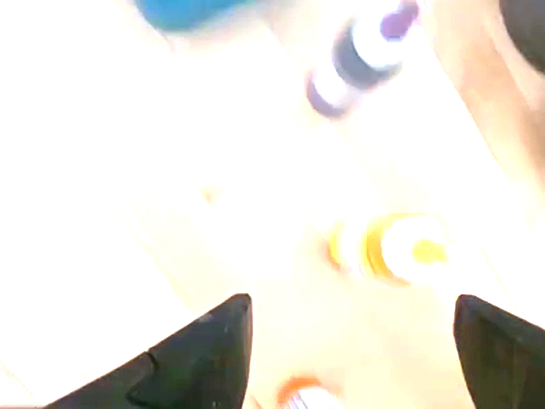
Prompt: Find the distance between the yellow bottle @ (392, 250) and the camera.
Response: The yellow bottle @ (392, 250) sits about 21.3 cm away.

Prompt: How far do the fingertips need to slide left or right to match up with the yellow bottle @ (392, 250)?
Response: 2.2 cm right.

